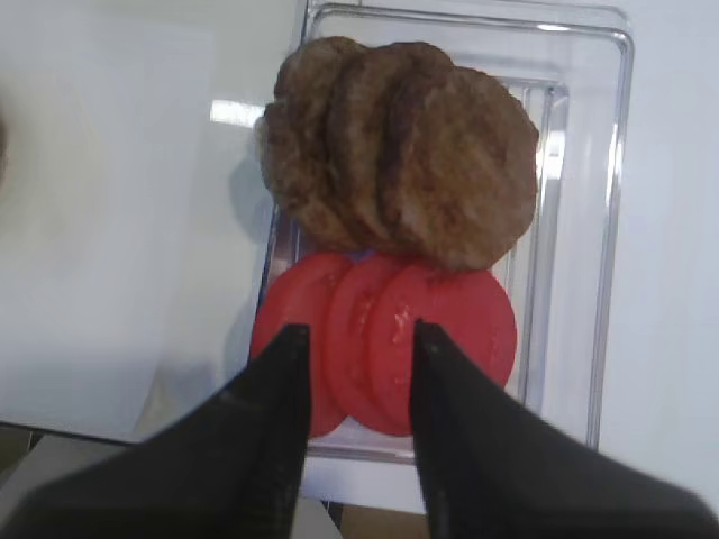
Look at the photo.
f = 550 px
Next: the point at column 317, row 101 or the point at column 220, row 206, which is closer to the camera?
point at column 317, row 101
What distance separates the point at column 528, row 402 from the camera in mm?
274
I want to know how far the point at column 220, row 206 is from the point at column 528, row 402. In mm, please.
181
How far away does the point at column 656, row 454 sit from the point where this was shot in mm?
275
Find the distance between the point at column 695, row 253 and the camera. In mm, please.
276
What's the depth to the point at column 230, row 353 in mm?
270
